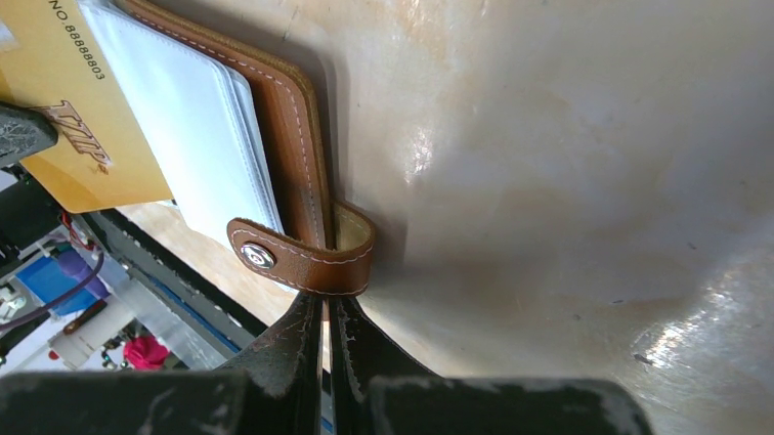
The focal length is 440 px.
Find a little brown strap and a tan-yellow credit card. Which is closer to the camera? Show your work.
Little brown strap: at (329, 272), depth ≈ 10.8 cm
Tan-yellow credit card: at (3, 42), depth ≈ 12.9 cm
Comparison: 10.8 < 12.9
Closer to the camera: little brown strap
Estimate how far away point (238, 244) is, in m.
0.116
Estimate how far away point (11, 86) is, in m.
0.141
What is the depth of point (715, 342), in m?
0.069
